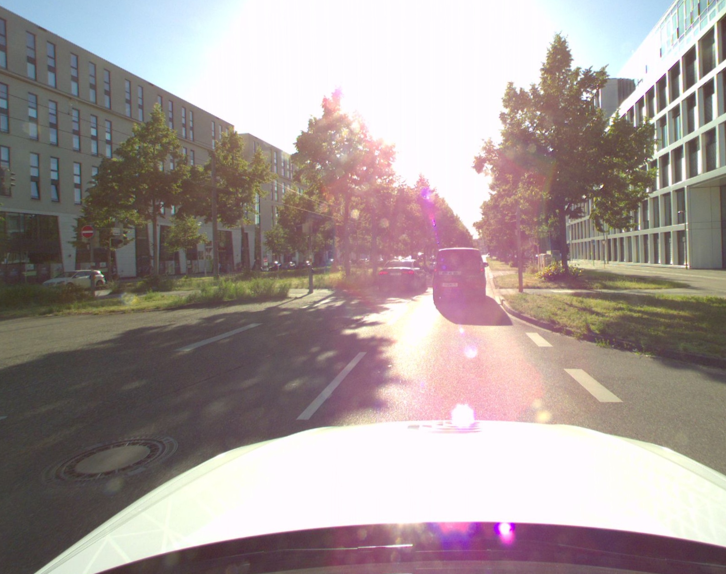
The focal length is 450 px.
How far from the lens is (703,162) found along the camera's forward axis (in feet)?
92.4

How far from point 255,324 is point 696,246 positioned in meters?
35.0

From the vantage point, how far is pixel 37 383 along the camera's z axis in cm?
646

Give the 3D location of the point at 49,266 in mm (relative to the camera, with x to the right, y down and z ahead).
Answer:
(-30466, -2296, 50619)

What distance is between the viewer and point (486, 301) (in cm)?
1410

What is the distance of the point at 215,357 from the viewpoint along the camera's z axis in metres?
7.55

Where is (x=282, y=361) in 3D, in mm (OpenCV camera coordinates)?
(-1108, 1063, 7011)

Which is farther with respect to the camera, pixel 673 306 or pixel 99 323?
pixel 99 323

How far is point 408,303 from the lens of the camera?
45.9ft

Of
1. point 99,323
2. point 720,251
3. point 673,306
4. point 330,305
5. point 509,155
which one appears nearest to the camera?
point 673,306

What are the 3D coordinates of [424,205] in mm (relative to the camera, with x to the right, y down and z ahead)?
(6029, -7659, 41511)

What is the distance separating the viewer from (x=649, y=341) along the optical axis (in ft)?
21.9

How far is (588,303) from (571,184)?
8.00m

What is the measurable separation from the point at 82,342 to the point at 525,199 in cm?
1984

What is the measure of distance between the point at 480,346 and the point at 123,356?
5702 millimetres

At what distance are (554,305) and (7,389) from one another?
11.0 meters

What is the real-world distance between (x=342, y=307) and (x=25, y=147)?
47803mm

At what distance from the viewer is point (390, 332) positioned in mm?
9088

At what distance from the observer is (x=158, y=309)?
14631mm

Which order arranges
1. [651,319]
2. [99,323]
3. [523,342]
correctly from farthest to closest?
[99,323] > [651,319] > [523,342]

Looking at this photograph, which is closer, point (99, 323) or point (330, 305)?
point (99, 323)

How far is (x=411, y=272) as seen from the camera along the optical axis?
721 inches

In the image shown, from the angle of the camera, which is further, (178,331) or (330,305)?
(330,305)
